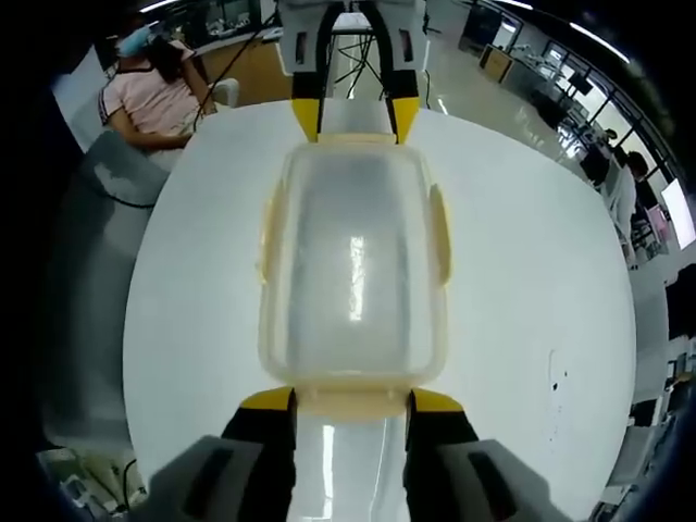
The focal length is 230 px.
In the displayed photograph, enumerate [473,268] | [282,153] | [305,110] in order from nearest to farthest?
[305,110] < [473,268] < [282,153]

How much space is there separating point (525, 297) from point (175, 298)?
42.6cm

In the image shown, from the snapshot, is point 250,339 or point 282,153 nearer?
point 250,339

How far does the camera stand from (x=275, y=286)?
0.637 ft

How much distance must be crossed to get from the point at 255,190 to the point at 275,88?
84.1cm

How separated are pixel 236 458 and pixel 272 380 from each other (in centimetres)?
14.7

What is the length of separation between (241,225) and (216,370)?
15.9 cm

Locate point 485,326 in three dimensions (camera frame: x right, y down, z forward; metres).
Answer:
(0.150, 0.053, 0.219)

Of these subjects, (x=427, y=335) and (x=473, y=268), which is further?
(x=473, y=268)

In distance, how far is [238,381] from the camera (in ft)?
0.610

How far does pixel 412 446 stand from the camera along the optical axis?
6.5 cm

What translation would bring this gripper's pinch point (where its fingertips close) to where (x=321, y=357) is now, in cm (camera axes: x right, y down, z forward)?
(-3.4, 0.7, 4.8)

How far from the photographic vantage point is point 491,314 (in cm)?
22.4

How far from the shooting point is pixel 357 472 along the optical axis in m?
0.166

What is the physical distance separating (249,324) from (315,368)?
8.0cm

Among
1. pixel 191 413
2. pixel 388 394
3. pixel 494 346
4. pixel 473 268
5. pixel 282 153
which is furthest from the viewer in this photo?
pixel 282 153

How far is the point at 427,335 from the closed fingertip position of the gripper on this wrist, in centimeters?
8.6

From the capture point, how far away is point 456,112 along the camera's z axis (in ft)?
4.954

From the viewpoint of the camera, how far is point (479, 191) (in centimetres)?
27.9

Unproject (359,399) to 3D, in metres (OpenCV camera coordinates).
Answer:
(0.005, 0.064, 0.110)

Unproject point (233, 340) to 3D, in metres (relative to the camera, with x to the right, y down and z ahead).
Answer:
(-0.114, 0.060, 0.197)

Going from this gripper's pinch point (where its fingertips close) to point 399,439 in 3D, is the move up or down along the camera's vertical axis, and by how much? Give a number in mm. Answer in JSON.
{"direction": "down", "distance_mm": 100}

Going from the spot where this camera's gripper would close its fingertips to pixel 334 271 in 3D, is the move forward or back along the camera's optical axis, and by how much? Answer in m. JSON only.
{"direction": "forward", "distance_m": 0.064}

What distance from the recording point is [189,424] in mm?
163

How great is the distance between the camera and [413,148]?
28.5 centimetres

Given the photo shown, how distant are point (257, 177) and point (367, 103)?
254 millimetres
